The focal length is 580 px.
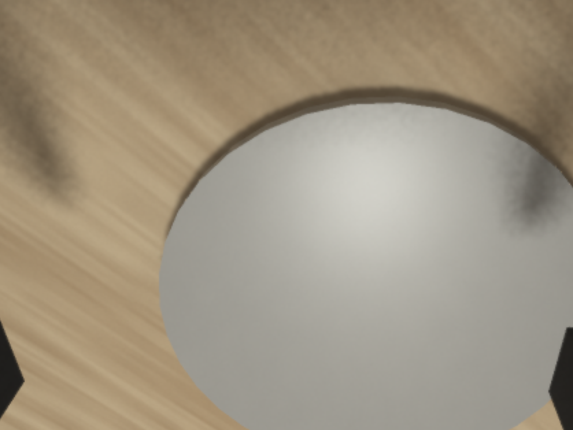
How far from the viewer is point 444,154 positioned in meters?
0.107

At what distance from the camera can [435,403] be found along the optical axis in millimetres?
137

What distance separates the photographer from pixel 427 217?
0.372 ft

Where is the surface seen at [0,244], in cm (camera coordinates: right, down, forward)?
(-6.3, 0.7, 13.2)

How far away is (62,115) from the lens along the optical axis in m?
0.116

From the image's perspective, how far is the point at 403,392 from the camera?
0.446 ft

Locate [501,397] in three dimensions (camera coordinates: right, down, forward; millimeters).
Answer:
(52, 44, 134)

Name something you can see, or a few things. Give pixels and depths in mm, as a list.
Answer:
- coaster (380, 280): 122 mm

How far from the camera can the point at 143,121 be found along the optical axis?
0.377ft

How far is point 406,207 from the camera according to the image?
11.3 cm

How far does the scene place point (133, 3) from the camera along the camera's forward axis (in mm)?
105

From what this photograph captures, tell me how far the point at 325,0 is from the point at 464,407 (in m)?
0.098
